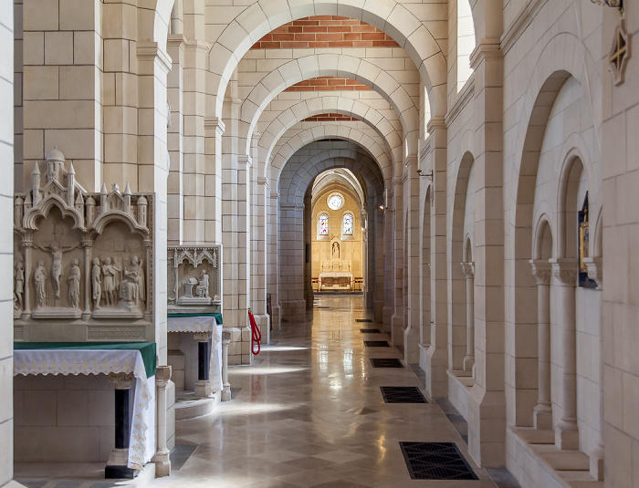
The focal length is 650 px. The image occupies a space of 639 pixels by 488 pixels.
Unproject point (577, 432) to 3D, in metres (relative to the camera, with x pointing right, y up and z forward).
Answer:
(2.13, -1.56, 5.39)

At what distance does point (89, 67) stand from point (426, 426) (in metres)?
5.77

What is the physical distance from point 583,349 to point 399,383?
6.36m

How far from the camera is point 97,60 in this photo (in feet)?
20.0

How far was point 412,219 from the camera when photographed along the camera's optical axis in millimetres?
13328

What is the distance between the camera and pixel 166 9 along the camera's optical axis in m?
6.80

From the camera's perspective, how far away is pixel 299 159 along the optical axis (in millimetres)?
23922

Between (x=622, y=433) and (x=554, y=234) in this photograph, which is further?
(x=554, y=234)

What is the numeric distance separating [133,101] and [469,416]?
15.8 feet

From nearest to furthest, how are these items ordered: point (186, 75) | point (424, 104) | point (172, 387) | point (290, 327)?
1. point (172, 387)
2. point (186, 75)
3. point (424, 104)
4. point (290, 327)

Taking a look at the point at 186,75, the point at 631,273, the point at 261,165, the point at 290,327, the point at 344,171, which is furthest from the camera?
the point at 344,171

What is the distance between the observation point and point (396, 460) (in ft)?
22.5

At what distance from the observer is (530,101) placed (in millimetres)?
5691

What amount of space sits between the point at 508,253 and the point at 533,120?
1413mm

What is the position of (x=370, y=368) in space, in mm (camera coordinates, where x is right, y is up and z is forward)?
(996, -2458, 12844)

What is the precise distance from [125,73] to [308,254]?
21.5m

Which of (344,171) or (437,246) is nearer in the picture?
(437,246)

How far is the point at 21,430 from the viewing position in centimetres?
586

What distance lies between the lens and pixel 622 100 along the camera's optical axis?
3.05 meters

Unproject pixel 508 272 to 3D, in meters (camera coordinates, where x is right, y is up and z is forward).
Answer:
(1.88, -0.28, 6.53)

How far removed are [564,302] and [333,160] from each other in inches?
786

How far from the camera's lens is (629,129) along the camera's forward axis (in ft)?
9.75
